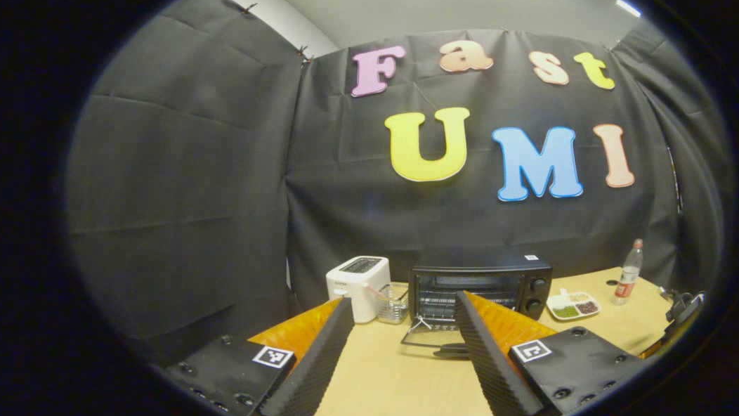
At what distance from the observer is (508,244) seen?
702 mm

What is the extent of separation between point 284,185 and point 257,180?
168 mm

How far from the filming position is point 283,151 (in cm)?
102.8

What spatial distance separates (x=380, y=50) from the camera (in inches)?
37.25

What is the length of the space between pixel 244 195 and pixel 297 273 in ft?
1.77

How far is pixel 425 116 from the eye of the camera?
2.726 feet

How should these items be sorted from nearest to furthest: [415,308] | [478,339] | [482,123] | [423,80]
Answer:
[478,339] < [415,308] < [482,123] < [423,80]

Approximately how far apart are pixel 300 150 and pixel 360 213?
0.48m

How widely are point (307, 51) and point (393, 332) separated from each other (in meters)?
1.79

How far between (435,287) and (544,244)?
1.489ft

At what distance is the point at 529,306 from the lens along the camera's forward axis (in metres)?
0.39

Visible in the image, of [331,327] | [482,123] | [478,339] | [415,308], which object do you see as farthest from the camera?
[482,123]

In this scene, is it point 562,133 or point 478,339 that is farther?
point 562,133

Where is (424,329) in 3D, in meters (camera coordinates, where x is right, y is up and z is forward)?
(0.136, -0.372, 0.510)

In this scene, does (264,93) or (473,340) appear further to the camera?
(264,93)

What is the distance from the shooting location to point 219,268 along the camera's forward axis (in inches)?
26.47

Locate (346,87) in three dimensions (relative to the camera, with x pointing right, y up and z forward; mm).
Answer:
(-136, 698, 1002)

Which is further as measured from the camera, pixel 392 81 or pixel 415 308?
pixel 392 81

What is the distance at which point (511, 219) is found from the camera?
700 millimetres

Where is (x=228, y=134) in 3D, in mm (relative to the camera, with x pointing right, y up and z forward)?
(-577, 320, 732)

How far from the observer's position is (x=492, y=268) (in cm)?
44.6

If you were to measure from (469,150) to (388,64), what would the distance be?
0.67 m

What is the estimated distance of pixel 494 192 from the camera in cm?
72.7
